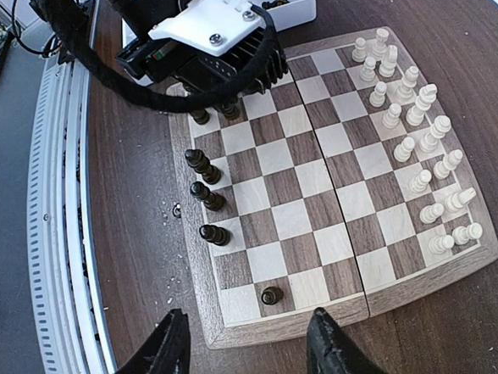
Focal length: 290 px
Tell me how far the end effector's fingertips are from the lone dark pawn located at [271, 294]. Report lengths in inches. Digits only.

4.9

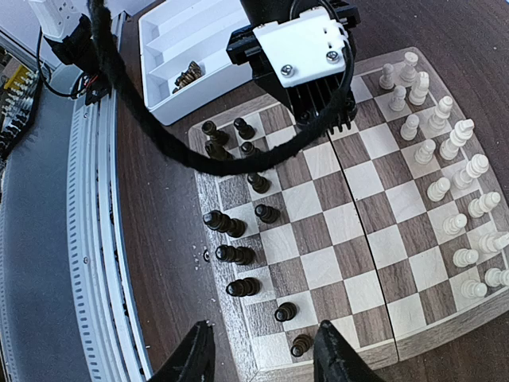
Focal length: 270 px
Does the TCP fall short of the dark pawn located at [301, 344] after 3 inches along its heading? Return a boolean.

false

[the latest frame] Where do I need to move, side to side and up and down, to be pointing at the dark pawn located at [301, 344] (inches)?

1.3 right, 4.0 down

